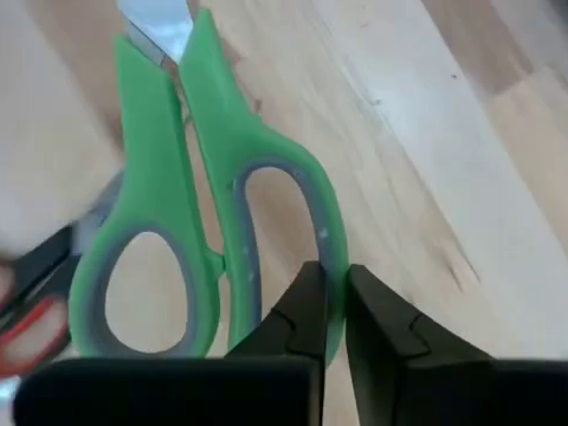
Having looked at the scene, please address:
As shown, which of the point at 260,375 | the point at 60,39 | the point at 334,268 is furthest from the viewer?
the point at 60,39

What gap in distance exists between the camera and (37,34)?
215 mm

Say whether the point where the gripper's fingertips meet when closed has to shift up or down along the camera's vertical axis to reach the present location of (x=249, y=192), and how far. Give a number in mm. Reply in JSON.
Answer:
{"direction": "up", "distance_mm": 30}

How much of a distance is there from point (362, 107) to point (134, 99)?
123mm

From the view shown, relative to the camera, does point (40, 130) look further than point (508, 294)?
Yes

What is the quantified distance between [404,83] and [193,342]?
158 millimetres

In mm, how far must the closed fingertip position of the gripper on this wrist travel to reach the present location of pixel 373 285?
22

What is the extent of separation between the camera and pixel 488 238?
0.194 m

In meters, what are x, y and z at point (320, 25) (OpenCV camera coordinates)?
(0.019, -0.096, 0.196)

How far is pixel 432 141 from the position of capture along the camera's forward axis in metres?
0.193

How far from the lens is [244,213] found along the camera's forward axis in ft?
0.360

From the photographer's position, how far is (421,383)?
50 millimetres

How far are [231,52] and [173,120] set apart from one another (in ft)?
0.368

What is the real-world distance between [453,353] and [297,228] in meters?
0.150

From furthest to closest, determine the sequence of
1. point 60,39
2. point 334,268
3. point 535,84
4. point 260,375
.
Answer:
point 60,39 → point 535,84 → point 334,268 → point 260,375

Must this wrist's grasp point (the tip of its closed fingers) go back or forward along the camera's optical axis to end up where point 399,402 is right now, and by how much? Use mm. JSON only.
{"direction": "back", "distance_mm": 51}

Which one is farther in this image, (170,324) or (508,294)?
(170,324)

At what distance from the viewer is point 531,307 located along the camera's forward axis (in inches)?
7.64

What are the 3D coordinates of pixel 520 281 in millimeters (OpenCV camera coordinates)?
(123, 36, 194)

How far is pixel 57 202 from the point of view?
222 mm

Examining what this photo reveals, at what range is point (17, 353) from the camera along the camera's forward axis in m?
0.233

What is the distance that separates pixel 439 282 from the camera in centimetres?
19.9

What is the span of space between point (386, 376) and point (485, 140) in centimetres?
16.6

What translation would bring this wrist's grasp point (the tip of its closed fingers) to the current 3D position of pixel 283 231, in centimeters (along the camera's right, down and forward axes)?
(-1.5, -0.9, 9.8)

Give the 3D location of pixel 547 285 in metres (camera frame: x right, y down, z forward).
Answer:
(0.137, 0.038, 0.192)

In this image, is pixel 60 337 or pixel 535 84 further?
pixel 60 337

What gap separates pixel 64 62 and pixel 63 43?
10mm
